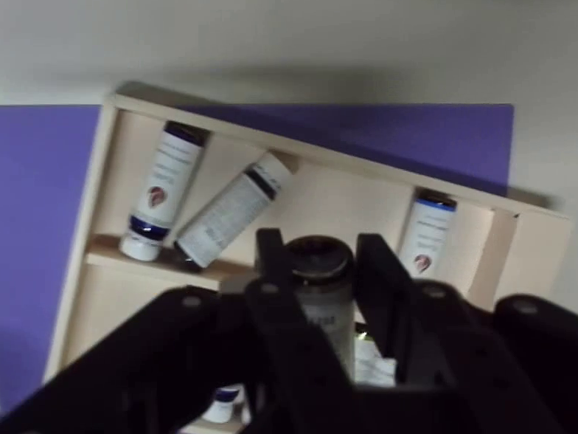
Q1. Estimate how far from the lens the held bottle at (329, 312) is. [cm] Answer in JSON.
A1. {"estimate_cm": 16.7}

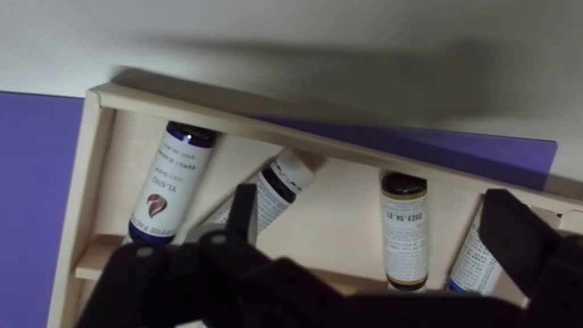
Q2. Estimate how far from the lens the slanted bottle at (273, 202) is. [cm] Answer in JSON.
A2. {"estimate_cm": 20.7}

